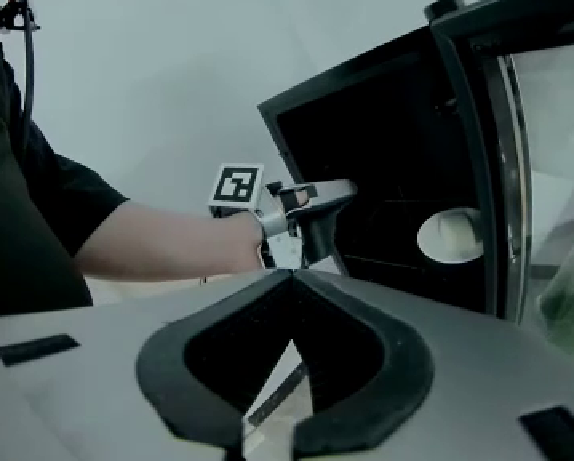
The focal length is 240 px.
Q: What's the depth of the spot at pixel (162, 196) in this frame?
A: Maybe 65.8 cm.
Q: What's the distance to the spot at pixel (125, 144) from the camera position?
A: Its depth is about 57.1 cm.
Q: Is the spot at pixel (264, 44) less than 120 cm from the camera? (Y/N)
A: Y
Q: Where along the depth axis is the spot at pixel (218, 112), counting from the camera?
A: Depth: 68.5 cm.
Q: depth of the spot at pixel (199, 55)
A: That's 60.4 cm.
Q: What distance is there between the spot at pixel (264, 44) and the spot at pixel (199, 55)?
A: roughly 25.7 cm
